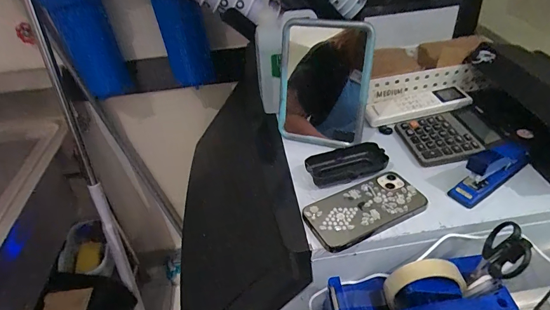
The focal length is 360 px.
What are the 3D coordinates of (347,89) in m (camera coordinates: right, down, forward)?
(0.206, -0.185, 1.013)

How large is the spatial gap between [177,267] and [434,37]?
3.994 feet

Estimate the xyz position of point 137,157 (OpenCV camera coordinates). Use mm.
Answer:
(-435, 9, 1130)

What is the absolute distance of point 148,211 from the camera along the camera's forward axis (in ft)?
4.29

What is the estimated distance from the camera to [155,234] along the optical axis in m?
1.38

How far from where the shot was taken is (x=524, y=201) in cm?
45.5

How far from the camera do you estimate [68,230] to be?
121.5cm

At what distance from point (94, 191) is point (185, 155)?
401 mm

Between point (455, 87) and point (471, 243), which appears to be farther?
point (455, 87)

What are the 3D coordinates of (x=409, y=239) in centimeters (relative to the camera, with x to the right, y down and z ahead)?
(16.3, 10.3, 43.5)

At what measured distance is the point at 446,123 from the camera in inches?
22.06

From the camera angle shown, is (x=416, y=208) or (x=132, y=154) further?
(x=132, y=154)

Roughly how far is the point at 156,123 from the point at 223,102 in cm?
26.9

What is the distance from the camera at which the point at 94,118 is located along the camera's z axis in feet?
3.29

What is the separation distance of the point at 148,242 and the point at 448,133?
1210 millimetres

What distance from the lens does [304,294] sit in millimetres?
484

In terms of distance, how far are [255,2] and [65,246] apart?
1054 millimetres

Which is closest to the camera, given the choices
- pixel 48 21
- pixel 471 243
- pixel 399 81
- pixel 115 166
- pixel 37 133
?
pixel 471 243

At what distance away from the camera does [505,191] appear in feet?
1.53

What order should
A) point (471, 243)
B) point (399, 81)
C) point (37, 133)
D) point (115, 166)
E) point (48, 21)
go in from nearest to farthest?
point (471, 243) → point (399, 81) → point (48, 21) → point (37, 133) → point (115, 166)

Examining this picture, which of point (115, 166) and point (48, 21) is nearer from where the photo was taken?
point (48, 21)

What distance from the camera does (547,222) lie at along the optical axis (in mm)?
452

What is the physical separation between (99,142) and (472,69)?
3.286 ft
